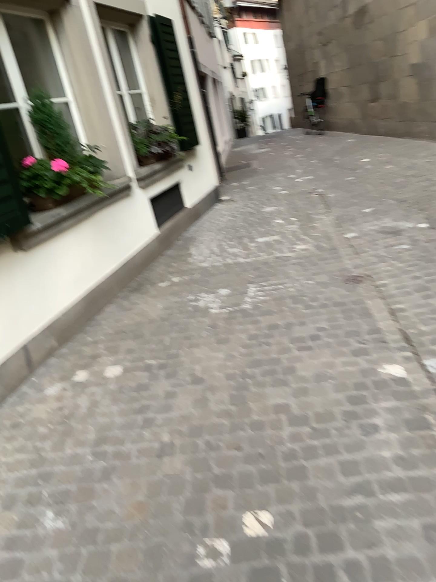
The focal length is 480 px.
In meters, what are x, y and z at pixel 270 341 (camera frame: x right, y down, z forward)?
(0.32, 0.32, 2.96)

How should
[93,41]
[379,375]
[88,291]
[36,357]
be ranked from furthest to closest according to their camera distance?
1. [93,41]
2. [88,291]
3. [36,357]
4. [379,375]

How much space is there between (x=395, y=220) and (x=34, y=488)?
4.01 metres

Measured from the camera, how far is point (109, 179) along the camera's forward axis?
14.6ft

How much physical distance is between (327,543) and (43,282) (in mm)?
2474

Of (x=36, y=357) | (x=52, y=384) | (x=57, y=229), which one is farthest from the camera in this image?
(x=57, y=229)

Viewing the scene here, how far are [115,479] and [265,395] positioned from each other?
83 cm

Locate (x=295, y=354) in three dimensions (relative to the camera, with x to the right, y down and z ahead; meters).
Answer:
(0.44, 0.37, 2.77)

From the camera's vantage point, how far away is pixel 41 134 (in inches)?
142

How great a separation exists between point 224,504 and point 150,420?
0.70 meters

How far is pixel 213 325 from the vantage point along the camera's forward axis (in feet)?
10.8

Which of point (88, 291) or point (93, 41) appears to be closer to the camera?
point (88, 291)

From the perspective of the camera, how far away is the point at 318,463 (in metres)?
1.95

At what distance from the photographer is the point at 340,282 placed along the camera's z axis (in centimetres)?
365

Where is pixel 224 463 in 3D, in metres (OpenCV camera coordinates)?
(0.03, 0.73, 2.03)

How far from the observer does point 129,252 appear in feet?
14.8

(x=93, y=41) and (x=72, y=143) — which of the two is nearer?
(x=72, y=143)

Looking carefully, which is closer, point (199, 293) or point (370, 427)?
point (370, 427)

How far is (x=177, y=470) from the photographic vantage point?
2039mm

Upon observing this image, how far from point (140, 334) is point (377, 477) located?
1945mm

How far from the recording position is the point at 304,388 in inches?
96.2

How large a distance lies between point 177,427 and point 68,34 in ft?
11.6

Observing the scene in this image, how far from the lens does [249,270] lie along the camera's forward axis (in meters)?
4.22
